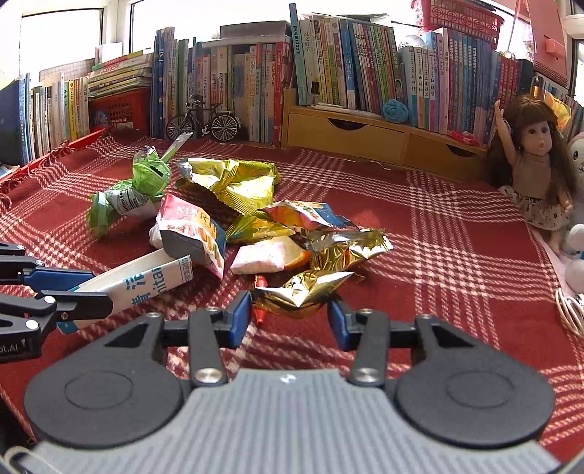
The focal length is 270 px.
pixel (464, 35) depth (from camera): 35.1 centimetres
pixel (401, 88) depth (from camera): 48.4 centimetres
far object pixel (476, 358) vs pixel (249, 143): pixel (249, 143)
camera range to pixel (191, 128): 58.8 centimetres
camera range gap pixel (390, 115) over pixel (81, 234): 20.7 centimetres
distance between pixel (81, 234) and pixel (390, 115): 53.6 centimetres
